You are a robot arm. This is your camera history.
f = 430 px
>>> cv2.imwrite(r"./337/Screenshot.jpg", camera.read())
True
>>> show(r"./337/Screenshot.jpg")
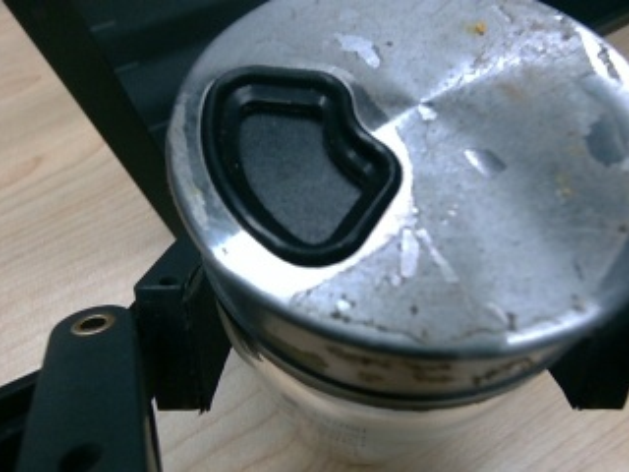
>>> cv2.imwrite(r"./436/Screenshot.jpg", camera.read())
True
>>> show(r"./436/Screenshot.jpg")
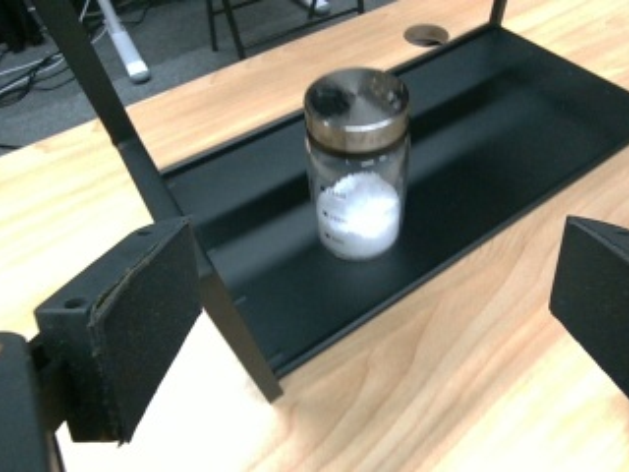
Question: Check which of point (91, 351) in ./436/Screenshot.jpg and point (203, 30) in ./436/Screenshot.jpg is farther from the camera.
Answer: Point (203, 30) in ./436/Screenshot.jpg

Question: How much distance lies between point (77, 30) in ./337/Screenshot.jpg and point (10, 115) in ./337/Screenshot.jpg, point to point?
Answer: 149 mm

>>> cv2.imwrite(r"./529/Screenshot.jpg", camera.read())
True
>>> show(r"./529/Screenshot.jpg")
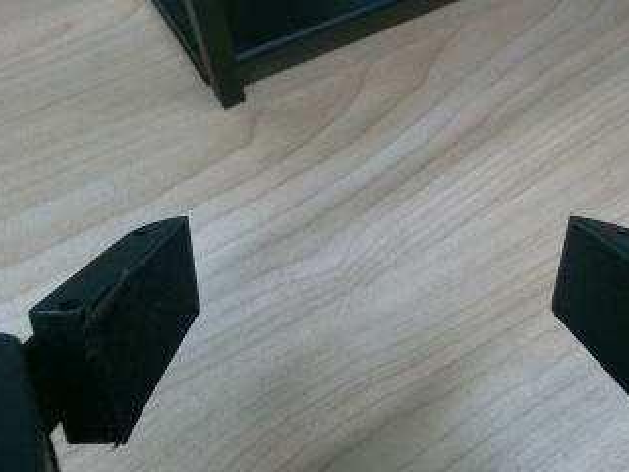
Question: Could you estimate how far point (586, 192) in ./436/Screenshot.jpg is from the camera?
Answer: 308 mm

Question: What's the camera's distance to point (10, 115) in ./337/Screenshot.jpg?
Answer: 200 mm

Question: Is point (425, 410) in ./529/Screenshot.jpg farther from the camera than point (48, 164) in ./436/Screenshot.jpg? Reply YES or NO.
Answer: NO

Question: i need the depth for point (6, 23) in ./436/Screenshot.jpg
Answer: 1832 mm

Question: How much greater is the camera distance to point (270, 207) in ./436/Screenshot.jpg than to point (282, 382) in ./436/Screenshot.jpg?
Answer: 82 mm

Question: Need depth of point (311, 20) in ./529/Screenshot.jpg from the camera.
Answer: 199 mm

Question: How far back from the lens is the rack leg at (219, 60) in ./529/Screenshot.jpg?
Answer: 171 mm

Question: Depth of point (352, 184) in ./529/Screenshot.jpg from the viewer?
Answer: 167 mm

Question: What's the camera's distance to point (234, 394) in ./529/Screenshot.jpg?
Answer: 129 mm

